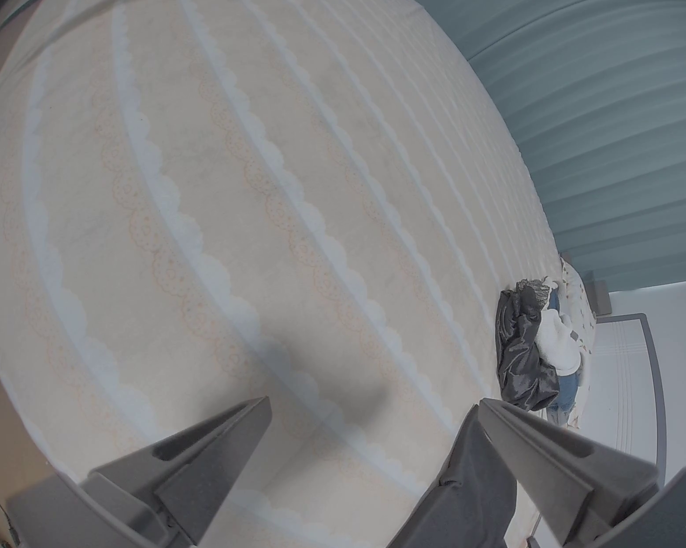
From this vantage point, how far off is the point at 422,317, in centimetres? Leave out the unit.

20.3

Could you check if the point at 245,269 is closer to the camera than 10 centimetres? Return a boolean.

False

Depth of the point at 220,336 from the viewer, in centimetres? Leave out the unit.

11.6

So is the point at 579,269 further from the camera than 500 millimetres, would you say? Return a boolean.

True

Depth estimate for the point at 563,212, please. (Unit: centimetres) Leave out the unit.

96.4

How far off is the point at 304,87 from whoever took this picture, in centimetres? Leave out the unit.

18.4

